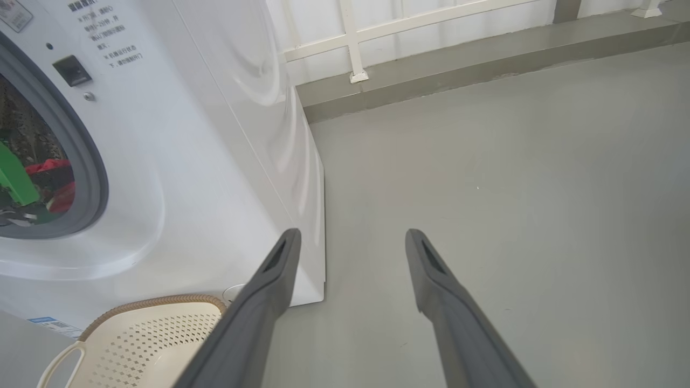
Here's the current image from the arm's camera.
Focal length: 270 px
3D distance between the spot at pixel column 402, row 16 and the spot at pixel column 150, row 96: 1119 mm.
the spot at pixel column 329, row 57 depth estimate: 1104 mm.
the spot at pixel column 551, row 26 camera range: 1029 mm.
sensor-to-spot at pixel column 496, row 144 distance: 732 mm.
measured distance the spot at pixel column 496, row 144 to the spot at pixel column 515, row 184: 173 mm.
deeper object, the spot at pixel column 402, row 16 vs the spot at pixel column 248, row 335: The spot at pixel column 402, row 16.
